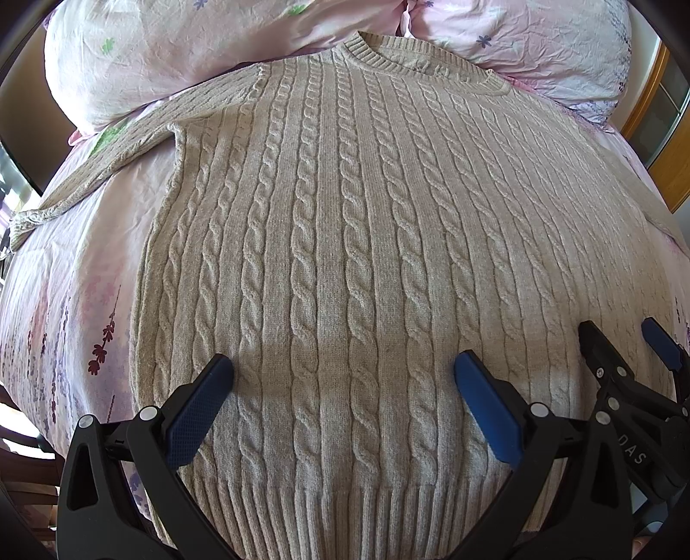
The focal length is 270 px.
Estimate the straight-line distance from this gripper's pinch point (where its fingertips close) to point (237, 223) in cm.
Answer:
8.8

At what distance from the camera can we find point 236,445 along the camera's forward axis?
9.2 centimetres

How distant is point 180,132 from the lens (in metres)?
0.157

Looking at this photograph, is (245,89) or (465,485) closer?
(465,485)

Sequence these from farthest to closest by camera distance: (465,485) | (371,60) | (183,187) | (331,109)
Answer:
(371,60), (331,109), (183,187), (465,485)

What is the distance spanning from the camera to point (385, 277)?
0.403ft

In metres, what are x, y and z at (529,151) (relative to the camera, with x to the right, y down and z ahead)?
(0.160, -0.112, 0.171)

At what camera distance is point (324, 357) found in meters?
0.108

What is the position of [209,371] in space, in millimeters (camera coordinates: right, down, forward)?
(-52, 35, 89)

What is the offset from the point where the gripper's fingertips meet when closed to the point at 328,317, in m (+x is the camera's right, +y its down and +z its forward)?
(-0.007, -0.019, -0.015)

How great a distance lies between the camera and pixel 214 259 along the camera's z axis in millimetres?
125

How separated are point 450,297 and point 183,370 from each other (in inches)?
5.13

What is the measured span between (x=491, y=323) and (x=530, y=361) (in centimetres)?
3.1

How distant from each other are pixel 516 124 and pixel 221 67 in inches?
13.66

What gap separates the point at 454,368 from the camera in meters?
0.105

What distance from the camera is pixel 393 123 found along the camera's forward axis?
0.174 metres

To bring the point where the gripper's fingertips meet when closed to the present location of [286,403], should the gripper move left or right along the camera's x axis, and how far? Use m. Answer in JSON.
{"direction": "left", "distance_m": 0.024}

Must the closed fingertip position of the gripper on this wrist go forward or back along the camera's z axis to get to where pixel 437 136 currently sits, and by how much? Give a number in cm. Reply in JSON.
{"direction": "forward", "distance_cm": 3.7}

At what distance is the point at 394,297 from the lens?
0.119m

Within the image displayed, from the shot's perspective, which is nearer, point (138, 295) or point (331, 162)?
point (138, 295)

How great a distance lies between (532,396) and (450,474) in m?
0.055

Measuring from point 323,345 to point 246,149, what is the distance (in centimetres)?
14.2

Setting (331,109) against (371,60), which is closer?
(331,109)

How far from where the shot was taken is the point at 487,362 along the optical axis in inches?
4.18

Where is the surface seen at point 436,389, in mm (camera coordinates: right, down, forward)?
(39, 46, 102)

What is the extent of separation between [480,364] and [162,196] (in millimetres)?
215

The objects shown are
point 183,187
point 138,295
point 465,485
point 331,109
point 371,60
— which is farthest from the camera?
point 371,60
